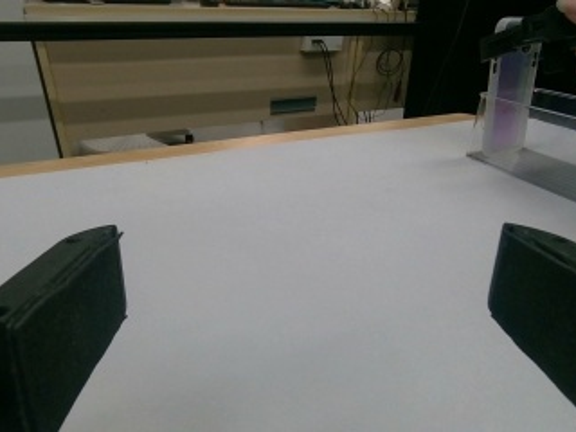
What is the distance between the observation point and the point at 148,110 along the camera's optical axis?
55.20 inches

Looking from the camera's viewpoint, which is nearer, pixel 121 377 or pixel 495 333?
pixel 121 377

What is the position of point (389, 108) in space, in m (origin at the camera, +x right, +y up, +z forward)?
(0.474, 0.504, 1.867)

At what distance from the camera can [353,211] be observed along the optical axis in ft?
1.132

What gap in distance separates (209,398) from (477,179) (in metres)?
0.361

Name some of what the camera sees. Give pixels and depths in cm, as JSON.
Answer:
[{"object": "rack", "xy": [564, 177], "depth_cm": 40.3}, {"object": "case", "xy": [503, 103], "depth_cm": 43.7}]

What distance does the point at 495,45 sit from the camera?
1.363 feet

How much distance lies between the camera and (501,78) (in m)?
0.437

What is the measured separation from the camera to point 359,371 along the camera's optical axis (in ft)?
0.644

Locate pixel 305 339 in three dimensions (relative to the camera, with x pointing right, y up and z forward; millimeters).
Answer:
(9, -67, 213)

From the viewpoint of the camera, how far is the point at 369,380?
193mm

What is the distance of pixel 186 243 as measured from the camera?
0.287 meters

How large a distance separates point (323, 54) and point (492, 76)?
127.4 centimetres

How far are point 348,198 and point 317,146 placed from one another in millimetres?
143

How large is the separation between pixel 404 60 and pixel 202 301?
1803 millimetres

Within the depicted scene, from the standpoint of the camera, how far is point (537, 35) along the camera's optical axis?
0.374 m

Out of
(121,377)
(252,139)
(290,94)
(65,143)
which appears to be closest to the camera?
(121,377)

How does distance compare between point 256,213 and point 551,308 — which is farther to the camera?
point 256,213
